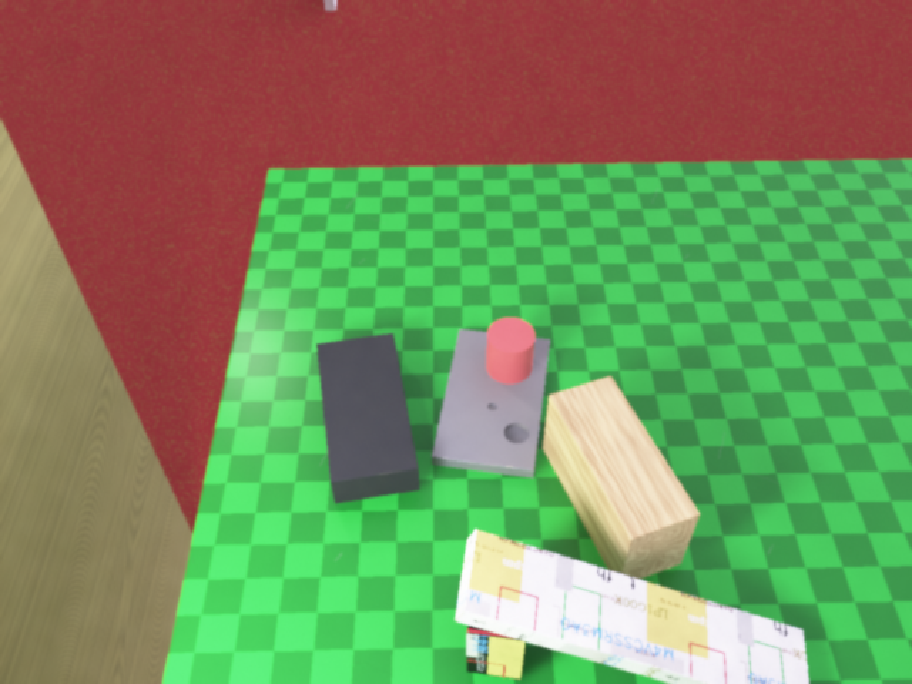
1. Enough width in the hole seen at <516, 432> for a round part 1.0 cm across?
yes
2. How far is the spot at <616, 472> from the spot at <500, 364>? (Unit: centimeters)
about 15.5 cm
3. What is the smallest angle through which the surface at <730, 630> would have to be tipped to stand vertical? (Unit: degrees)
about 71 degrees
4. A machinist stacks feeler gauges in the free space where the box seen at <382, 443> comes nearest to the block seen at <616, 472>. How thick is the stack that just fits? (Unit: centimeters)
about 10.5 cm
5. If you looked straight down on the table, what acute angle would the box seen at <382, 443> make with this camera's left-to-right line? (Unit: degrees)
about 80 degrees
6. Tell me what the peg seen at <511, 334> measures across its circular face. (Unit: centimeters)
about 4.0 cm
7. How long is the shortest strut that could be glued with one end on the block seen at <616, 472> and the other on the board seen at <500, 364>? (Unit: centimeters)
about 0.5 cm
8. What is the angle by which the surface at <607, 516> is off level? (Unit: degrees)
about 90 degrees
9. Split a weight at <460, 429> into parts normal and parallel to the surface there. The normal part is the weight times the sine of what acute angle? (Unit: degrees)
about 90 degrees
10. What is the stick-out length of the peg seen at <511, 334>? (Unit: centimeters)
about 4.0 cm
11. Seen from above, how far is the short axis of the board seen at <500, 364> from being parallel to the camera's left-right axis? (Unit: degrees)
about 10 degrees
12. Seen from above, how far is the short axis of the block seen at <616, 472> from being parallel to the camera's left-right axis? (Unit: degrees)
about 20 degrees
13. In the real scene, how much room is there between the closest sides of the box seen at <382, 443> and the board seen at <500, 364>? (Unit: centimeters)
about 1.3 cm
